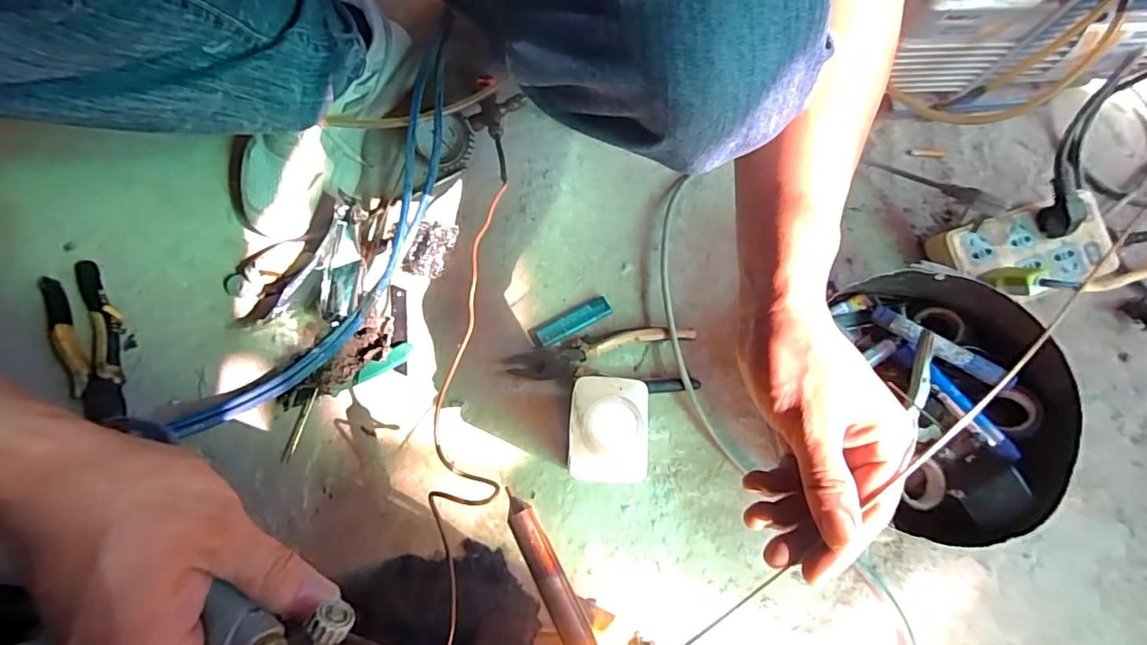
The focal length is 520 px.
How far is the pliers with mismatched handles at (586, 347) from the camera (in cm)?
53.8
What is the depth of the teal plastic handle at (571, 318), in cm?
55.5
